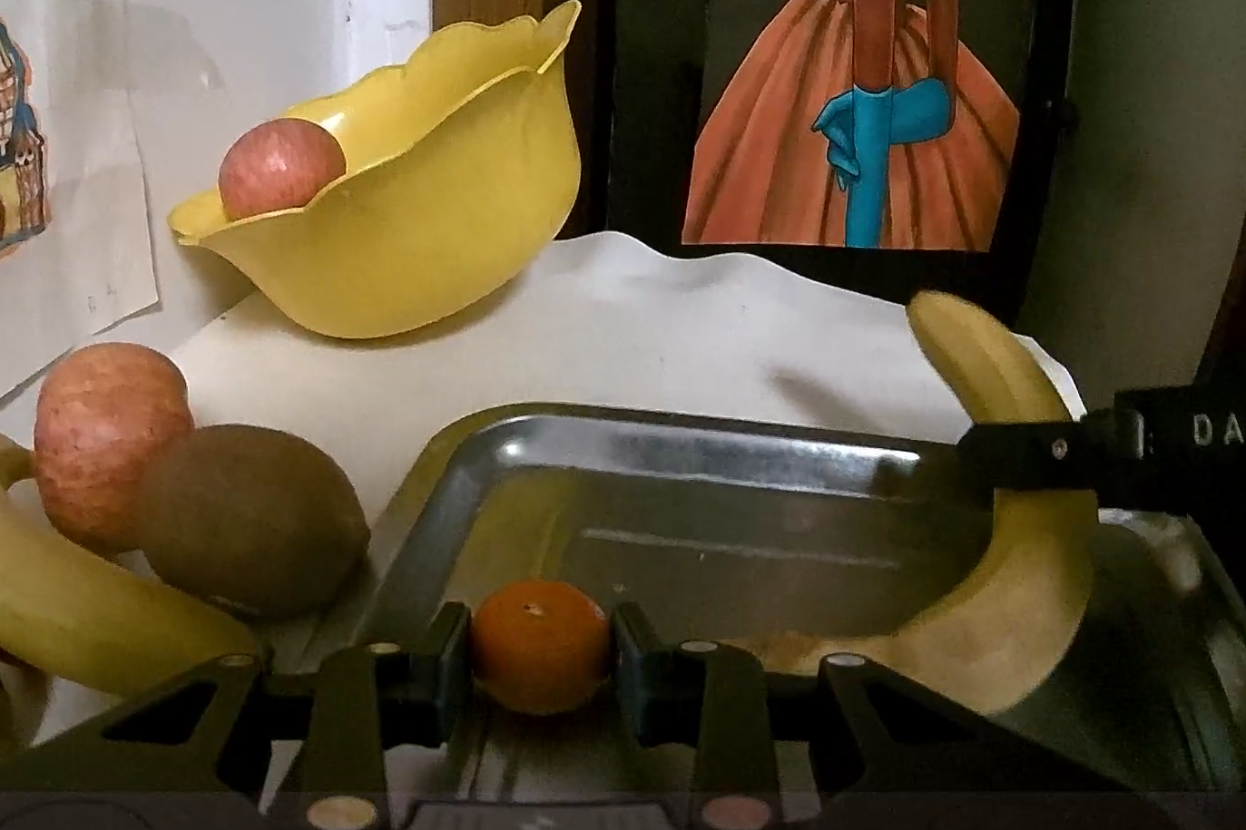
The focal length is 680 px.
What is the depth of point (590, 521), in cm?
21.1
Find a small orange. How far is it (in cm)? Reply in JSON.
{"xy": [541, 643], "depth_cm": 13.1}
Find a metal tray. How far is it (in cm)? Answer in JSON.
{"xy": [732, 529], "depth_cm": 20.7}
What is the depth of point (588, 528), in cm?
20.7
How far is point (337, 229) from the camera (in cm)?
22.9
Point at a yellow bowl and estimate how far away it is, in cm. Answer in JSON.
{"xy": [460, 180], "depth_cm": 23.1}
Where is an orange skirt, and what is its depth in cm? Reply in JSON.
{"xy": [762, 184], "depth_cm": 69.7}
